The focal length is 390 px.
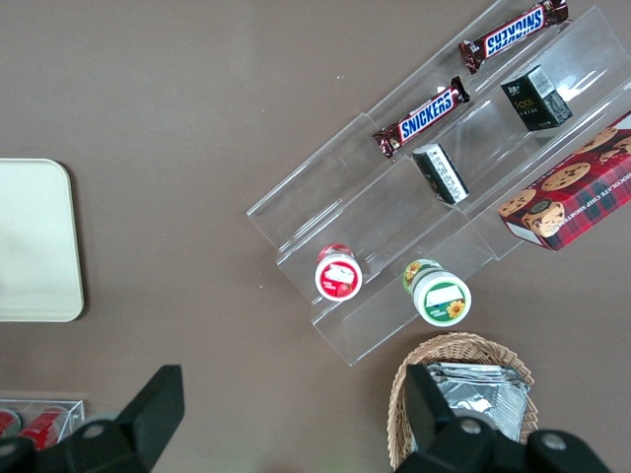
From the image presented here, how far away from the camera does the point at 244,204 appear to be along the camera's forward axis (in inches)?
23.40

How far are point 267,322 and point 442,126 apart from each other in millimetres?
400

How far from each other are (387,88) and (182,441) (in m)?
0.659

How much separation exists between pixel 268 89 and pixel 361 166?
173mm

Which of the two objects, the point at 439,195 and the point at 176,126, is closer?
the point at 439,195

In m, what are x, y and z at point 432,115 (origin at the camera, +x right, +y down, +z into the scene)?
(0.140, -0.149, 0.494)

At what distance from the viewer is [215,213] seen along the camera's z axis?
596 millimetres

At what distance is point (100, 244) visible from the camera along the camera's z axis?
0.605 metres

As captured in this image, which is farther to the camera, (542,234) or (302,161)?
(302,161)

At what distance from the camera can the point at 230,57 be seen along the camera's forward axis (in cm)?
55.2

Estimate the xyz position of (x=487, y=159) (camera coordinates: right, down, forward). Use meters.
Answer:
(0.244, -0.110, 0.578)

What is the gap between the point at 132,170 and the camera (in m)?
0.582

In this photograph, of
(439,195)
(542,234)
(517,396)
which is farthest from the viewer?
(517,396)

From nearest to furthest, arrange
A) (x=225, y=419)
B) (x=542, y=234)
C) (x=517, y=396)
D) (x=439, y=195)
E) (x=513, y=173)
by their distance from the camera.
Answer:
(x=542, y=234), (x=439, y=195), (x=513, y=173), (x=517, y=396), (x=225, y=419)

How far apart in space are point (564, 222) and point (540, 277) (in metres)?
0.310

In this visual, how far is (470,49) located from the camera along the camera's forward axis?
1.693 ft

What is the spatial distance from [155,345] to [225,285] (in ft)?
0.518

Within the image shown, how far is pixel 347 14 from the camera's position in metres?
0.543

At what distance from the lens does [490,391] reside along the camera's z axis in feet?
1.887

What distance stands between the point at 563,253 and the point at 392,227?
277 mm

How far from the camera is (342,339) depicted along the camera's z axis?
23.38 inches

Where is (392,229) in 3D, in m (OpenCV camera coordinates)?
(0.110, -0.007, 0.602)
